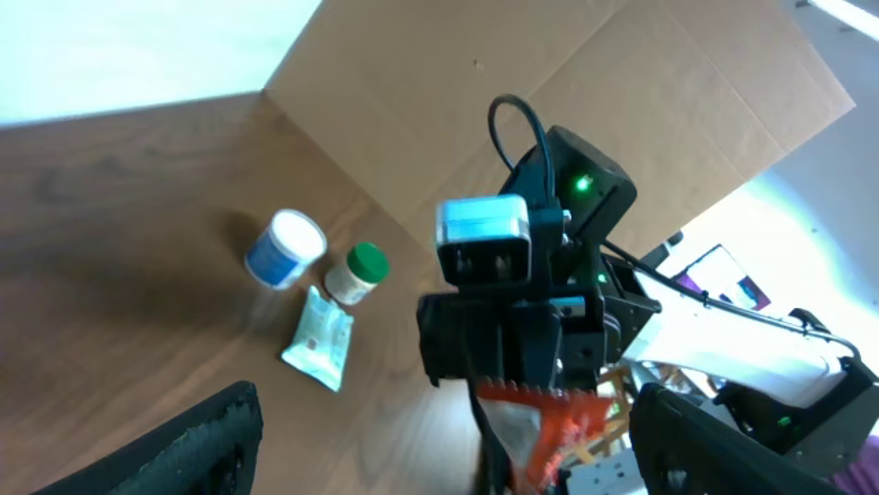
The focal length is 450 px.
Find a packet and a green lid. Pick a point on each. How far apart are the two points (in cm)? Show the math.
Packet: pixel (316, 355), depth ≈ 56.5 cm
Green lid: pixel (367, 260), depth ≈ 66.7 cm
Difference in the image plane ≈ 12.7 cm
Depth difference = 66.7 - 56.5 = 10.2 cm
Total distance = √(difference in the image plane² + depth difference²) = √(12.7² + 10.2²) = 16.3 cm
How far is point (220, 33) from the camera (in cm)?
68.5
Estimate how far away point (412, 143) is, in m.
0.936
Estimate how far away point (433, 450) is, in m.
0.632
